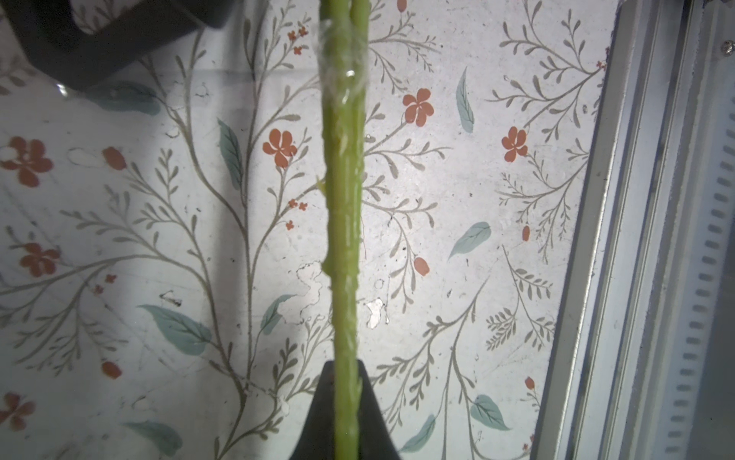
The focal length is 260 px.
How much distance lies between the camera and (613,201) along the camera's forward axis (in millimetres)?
165

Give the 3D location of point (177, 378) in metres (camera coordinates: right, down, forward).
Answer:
(-0.076, 0.063, 0.114)

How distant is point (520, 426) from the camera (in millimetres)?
158

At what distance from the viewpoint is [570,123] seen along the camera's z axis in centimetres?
15.5

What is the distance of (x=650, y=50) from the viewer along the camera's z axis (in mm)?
165

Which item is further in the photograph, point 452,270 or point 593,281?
point 593,281

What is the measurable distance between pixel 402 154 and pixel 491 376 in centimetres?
13.2

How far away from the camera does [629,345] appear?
6.87 inches

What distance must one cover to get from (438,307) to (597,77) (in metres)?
0.16

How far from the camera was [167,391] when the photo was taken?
114mm

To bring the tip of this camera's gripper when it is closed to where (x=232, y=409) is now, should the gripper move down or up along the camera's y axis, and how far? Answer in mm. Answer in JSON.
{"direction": "down", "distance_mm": 29}

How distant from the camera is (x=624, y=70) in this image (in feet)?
0.53

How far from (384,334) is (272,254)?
0.227ft

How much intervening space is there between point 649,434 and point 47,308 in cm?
36.0

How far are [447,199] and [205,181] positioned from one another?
11.9 cm

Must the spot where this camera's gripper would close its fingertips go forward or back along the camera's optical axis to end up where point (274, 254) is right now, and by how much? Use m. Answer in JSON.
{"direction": "forward", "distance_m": 0.025}

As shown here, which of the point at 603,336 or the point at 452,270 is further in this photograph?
the point at 603,336

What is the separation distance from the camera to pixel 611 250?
0.17 metres

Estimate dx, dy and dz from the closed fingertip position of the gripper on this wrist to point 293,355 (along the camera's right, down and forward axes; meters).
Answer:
(-0.027, 0.007, 0.029)

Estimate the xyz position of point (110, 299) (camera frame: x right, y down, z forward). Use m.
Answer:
(-0.100, 0.028, 0.107)

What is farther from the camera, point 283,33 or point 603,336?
point 603,336

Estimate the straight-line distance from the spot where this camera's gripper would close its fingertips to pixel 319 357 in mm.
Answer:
36

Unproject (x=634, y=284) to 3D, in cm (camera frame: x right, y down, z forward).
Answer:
(19.2, 3.5, 17.3)

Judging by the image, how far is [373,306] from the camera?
0.433ft
